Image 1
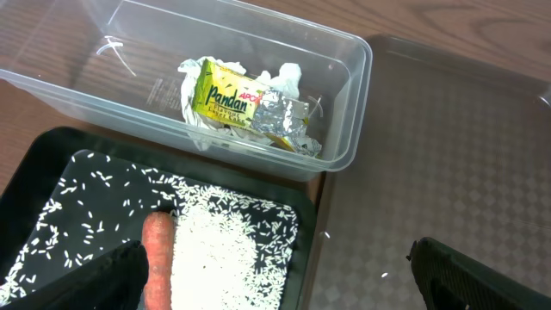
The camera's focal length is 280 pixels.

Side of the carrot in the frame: left.
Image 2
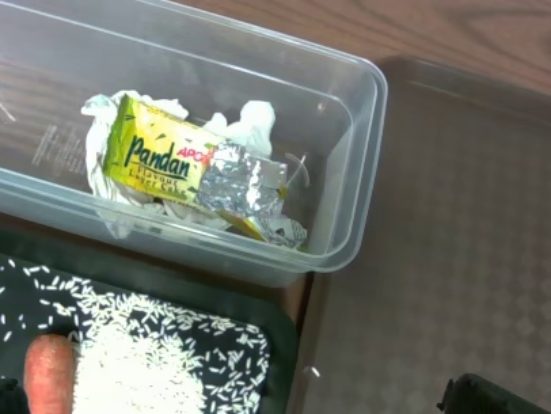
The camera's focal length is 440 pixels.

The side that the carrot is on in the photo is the left.
